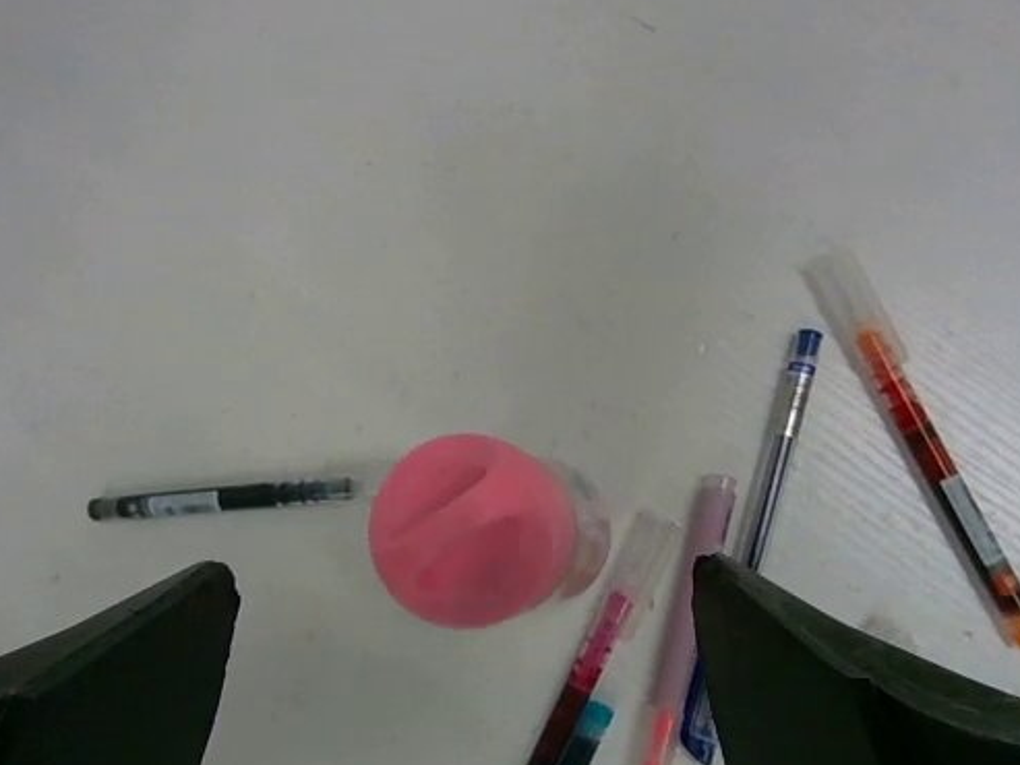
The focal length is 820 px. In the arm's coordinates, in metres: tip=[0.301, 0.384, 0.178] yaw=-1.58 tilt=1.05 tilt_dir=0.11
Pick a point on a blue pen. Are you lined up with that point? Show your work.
Blue pen: pixel (598, 712)
Spot straight below the gripper: (486, 577)
Gap right in the image ≈ 0.012 m
Gap up in the image ≈ -0.042 m
Image right, in the arm's axes = (cos(yaw), sin(yaw)) = (cos(-1.58), sin(-1.58)) = (-0.009, -1.000)
Image up, in the arm's axes = (-sin(yaw), cos(yaw)) = (1.000, -0.009)
Move = gap right · image right + gap up · image up = 0.012 · (-0.009, -1.000) + (-0.042) · (1.000, -0.009) = (-0.042, -0.012) m
Target = tip + move = (0.301, 0.384) + (-0.042, -0.012) = (0.259, 0.372) m
Distance to move = √((-0.042)² + (-0.012)²) = 0.044 m
Lined up (within 0.02 m)? 0.044 ≥ 0.02, so no
